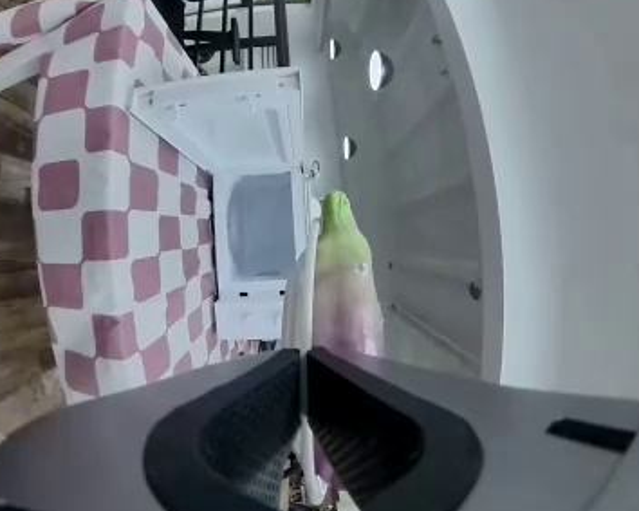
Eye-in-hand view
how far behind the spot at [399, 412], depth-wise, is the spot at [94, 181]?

around 0.198 m

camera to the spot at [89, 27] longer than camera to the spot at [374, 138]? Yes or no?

no

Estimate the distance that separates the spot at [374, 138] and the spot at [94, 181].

around 6.013 m

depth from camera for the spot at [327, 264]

around 0.127 m

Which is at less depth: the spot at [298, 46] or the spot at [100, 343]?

the spot at [100, 343]

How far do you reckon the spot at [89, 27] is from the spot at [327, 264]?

around 0.484 m

